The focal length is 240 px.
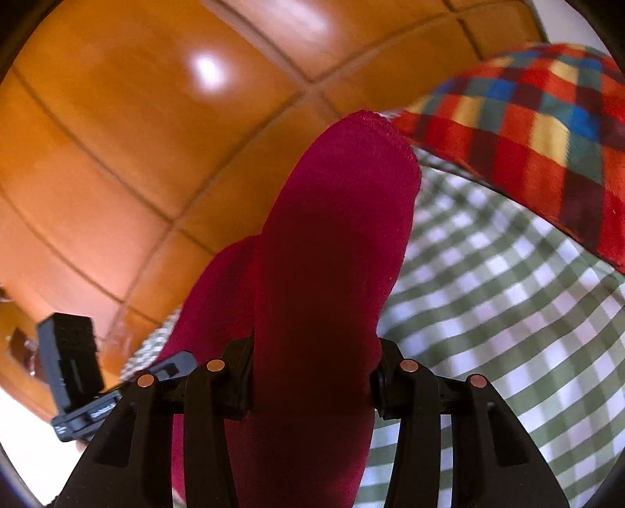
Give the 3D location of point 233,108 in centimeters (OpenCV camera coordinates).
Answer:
(-13.5, -25.9, 33.5)

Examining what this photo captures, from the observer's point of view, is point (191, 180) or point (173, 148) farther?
point (191, 180)

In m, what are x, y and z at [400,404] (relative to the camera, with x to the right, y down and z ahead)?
(0.028, 0.046, 0.064)

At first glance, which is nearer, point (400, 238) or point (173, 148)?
point (400, 238)

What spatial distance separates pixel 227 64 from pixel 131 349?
992 millimetres

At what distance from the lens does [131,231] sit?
43.9 centimetres

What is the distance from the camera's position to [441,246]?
0.598 feet

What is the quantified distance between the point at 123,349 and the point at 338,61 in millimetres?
1143

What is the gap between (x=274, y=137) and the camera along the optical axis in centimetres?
38.2

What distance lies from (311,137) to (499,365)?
42.1 cm

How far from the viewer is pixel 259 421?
70mm

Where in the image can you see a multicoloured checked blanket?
(547, 125)

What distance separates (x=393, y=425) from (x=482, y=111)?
277 mm

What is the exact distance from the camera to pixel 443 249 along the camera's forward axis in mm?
180

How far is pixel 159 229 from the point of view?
1.488 feet

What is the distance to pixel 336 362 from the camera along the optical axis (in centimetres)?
8.0

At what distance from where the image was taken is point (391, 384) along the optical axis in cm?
7.2
